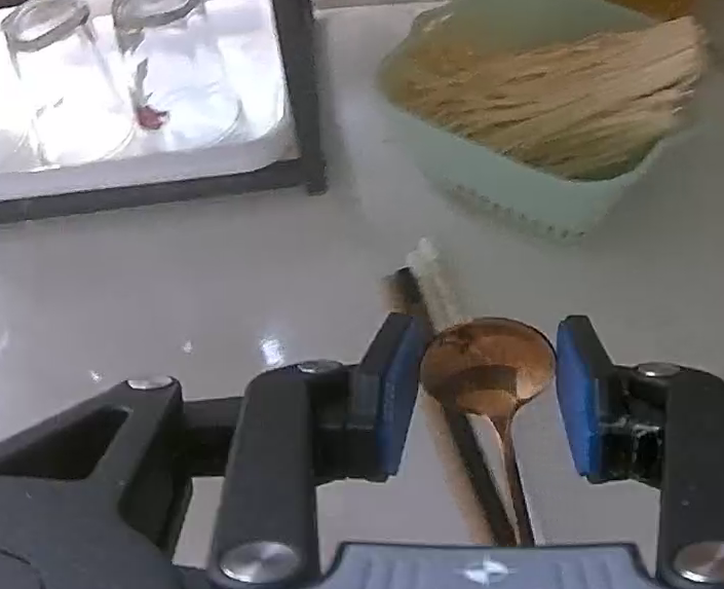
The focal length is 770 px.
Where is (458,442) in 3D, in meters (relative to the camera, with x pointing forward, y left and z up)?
(0.305, -0.037, -0.060)

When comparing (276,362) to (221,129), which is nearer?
(276,362)

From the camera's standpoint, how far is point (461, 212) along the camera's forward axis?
14.97 inches

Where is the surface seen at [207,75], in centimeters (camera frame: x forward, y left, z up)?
(40.7, 8.7, 11.6)

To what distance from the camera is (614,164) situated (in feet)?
1.071

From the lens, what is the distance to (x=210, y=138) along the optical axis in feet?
1.347

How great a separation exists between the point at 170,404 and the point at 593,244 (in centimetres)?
29.5

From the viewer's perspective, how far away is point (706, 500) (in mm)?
71

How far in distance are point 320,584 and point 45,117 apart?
41.6 cm

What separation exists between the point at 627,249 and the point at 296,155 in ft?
0.566

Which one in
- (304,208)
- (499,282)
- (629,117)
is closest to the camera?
(629,117)

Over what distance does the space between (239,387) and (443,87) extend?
0.545 feet

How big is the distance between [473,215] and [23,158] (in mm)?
255

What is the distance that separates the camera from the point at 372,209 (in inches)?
15.27

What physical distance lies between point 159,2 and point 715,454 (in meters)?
0.358

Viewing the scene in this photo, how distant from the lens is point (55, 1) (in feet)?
1.233

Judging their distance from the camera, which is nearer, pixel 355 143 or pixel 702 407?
pixel 702 407

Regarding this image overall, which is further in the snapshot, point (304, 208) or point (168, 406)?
point (304, 208)

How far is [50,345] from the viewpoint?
13.90 inches

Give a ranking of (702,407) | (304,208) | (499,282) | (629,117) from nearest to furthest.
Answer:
(702,407)
(629,117)
(499,282)
(304,208)

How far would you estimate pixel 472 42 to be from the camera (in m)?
0.378

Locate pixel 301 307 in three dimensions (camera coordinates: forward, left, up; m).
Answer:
(0.355, 0.028, -0.006)

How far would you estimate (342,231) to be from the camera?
381 millimetres
